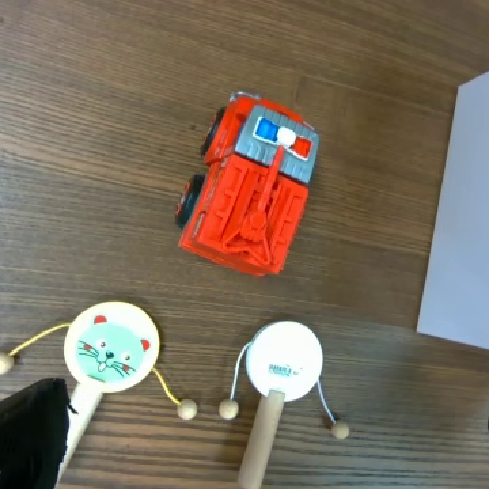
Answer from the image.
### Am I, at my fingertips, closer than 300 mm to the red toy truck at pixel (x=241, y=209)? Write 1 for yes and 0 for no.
1

